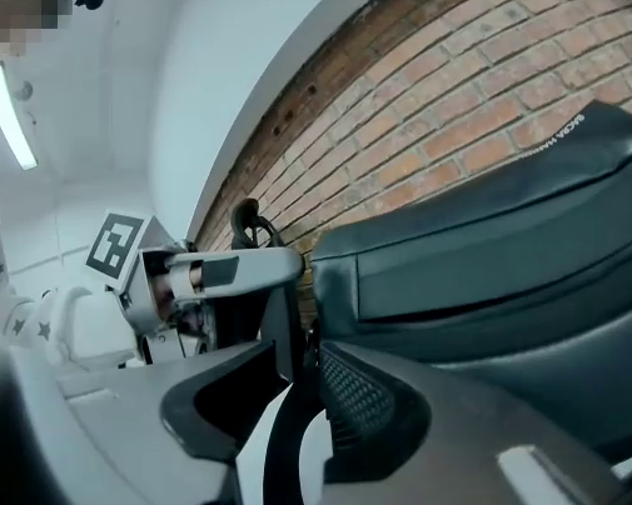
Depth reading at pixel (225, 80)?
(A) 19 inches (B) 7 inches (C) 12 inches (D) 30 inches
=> A
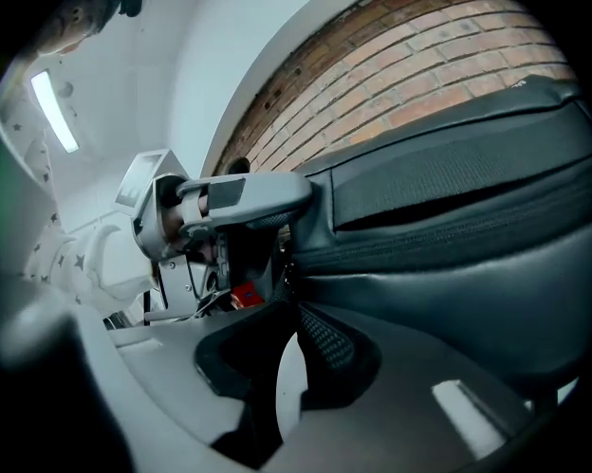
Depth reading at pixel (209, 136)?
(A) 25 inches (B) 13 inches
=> A
